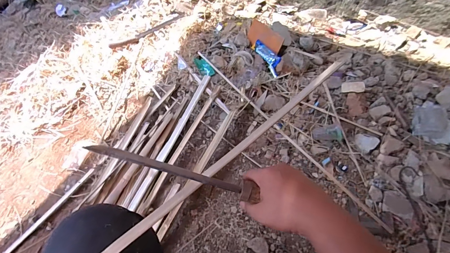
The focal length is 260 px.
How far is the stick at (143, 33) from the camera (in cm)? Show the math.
Opposite edges: (109, 47), (184, 16)
Physical size ≈ 39.5 cm
Size in the image = √((184 - 109)² + (47 - 16)²) = 81 px
Distance from the camera = focal length × physical size / size in the image = 260 × 39.5 / 81 = 126.8 cm
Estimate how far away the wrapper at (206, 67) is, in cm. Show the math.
Opposite edges: (195, 58), (212, 76)
Physical size ≈ 10.7 cm
Size in the image = √((212 - 195)² + (76 - 58)²) = 25 px
Distance from the camera = focal length × physical size / size in the image = 260 × 10.7 / 25 = 111.3 cm
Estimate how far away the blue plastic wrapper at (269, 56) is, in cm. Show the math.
Opposite edges: (254, 44), (277, 75)
Physical size ≈ 16.2 cm
Size in the image = √((277 - 254)² + (75 - 44)²) = 39 px
Distance from the camera = focal length × physical size / size in the image = 260 × 16.2 / 39 = 108.0 cm
